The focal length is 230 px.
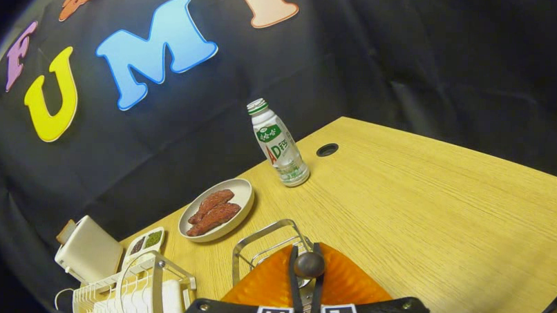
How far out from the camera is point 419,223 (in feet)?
0.682

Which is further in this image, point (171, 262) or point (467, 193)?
point (171, 262)

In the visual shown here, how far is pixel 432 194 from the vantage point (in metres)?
0.233

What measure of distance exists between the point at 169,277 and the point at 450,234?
435 millimetres

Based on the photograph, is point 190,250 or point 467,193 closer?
point 467,193

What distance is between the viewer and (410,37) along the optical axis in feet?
1.617

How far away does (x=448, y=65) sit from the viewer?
17.35 inches

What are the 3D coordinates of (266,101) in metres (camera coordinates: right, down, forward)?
(-0.039, -0.186, 0.659)

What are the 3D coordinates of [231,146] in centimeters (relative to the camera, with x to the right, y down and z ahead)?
(-14.1, -3.3, 67.3)

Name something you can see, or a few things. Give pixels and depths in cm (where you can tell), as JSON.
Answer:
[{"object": "plate", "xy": [172, 305], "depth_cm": 24.3}, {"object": "spoon", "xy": [310, 264]}]

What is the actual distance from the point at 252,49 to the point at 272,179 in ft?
1.442

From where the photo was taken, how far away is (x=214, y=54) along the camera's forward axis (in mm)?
582

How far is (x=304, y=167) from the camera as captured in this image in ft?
1.405

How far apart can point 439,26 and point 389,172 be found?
498 mm

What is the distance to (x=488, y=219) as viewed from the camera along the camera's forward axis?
14.9cm

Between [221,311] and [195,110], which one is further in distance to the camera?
[195,110]

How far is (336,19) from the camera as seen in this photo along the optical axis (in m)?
0.619

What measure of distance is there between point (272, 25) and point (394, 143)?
1.761 feet
